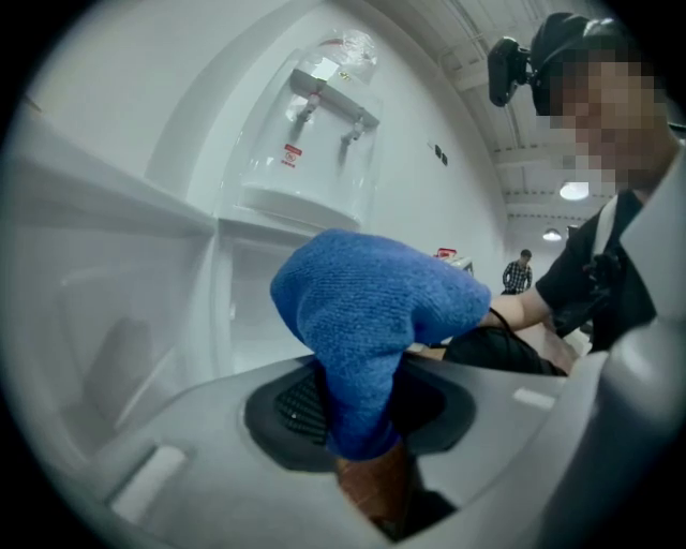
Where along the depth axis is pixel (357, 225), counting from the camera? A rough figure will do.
Around 0.32 m.
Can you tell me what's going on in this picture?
A fisheye view shows a blue cloth held over a grey gripper, with a person in a dark cap at the right and a white water dispenser behind.
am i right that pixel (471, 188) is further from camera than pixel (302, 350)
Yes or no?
Yes.
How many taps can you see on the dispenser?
There are two taps.
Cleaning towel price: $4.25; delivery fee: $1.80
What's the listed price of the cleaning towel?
The cleaning towel costs $4.25.
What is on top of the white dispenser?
A clear plastic bottle.
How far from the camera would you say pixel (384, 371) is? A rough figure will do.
Around 0.07 m.
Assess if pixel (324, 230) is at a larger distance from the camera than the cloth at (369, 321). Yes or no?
Yes.
